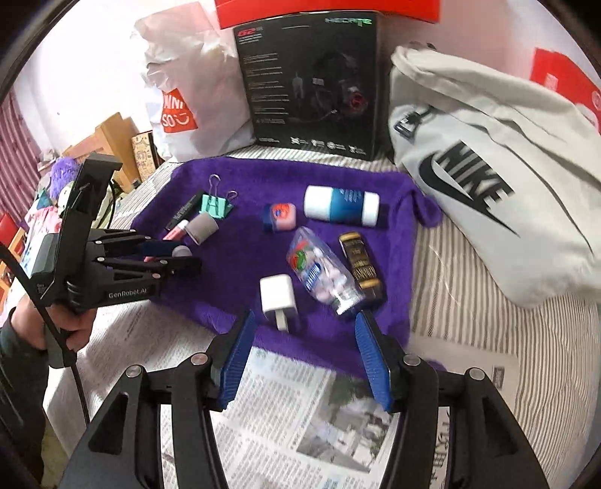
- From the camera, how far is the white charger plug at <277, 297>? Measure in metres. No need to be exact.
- approx. 0.18 m
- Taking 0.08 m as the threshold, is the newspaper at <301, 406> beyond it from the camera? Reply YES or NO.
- YES
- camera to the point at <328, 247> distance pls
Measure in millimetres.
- approx. 196 mm
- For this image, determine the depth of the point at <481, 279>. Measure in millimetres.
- approx. 198 mm
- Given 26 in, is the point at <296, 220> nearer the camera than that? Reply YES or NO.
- YES
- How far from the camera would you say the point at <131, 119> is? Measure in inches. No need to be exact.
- approx. 22 in
